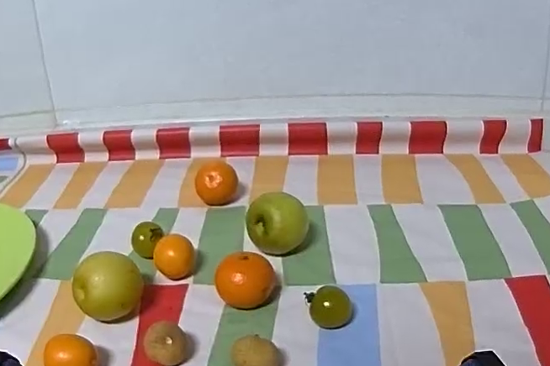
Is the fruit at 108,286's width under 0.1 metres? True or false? True.
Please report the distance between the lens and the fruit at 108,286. Roughly 13.3 inches.
